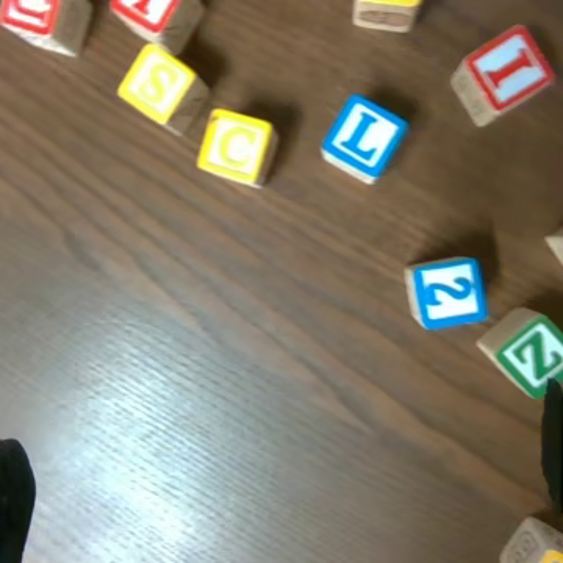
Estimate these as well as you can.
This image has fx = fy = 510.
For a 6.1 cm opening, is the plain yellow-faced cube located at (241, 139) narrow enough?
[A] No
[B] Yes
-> B
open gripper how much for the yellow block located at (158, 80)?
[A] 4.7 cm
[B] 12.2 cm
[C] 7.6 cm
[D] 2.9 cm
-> D
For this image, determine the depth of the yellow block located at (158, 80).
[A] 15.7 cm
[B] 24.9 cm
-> B
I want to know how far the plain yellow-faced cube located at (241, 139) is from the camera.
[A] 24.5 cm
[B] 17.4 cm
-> A
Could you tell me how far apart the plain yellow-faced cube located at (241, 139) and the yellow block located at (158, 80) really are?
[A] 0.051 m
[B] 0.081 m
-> A
